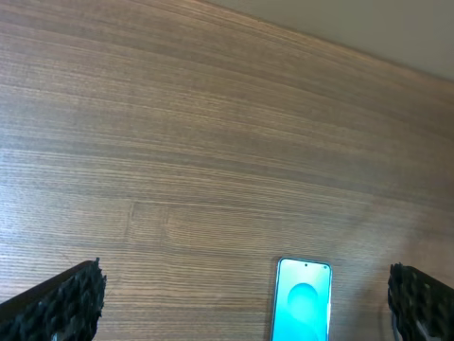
The forward distance from the fingertips along the approach axis to the phone at (303, 289) is 191 mm.
To line the gripper up with the phone at (303, 289) in its own frame, it must move 210 mm down.
Measured left/right from the fingertips, the phone at (303, 289) sits 60 mm to the right.
